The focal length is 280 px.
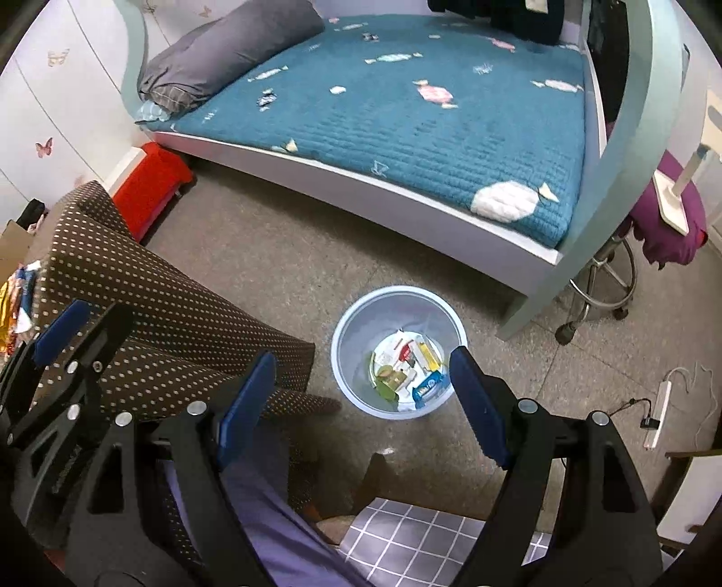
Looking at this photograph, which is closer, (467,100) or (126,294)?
(126,294)

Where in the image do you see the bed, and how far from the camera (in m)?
(406, 113), 0.495 m

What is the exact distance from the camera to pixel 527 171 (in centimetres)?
35.9

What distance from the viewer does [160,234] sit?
1.19 m

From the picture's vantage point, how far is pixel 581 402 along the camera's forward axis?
21.37 inches

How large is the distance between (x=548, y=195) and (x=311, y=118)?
51.5cm

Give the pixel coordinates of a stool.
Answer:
(664, 242)

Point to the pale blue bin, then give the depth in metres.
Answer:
(356, 316), 0.543 metres

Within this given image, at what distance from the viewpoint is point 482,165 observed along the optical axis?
388 mm

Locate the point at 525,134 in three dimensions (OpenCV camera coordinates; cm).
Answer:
(30.1, -26.7, 40.3)

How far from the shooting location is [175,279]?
33.4cm

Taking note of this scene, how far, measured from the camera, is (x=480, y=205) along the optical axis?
1.225ft

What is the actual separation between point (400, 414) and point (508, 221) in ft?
1.16

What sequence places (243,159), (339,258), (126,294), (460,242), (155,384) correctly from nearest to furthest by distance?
(155,384), (126,294), (460,242), (243,159), (339,258)

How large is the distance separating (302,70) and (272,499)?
1.10 m

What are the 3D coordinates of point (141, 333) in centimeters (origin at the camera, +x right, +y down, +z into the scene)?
(-28.0, 7.0, 26.4)

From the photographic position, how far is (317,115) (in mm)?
559

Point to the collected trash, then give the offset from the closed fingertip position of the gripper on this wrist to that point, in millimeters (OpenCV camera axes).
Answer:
(408, 370), offset (116, 201, 561)

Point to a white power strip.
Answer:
(656,415)

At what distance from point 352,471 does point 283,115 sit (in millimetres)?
947

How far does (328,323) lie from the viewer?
807 millimetres

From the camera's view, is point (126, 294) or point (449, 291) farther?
point (449, 291)
